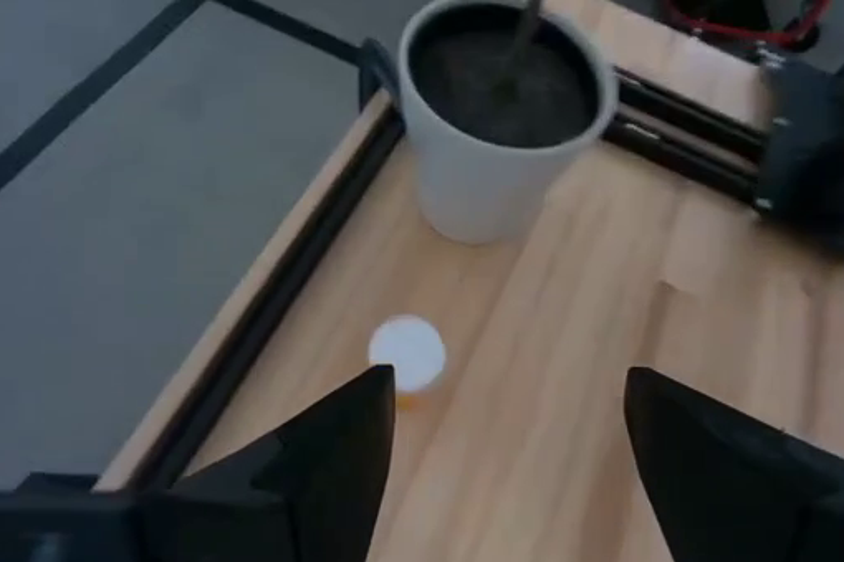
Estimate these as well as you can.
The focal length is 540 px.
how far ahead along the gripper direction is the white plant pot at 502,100 25.9 cm
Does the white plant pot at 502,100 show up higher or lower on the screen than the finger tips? Higher
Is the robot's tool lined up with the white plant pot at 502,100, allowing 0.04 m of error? Nope
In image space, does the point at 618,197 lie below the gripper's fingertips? Nope
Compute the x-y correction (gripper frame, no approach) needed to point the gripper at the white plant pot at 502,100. 0.8 cm right, then 6.0 cm up
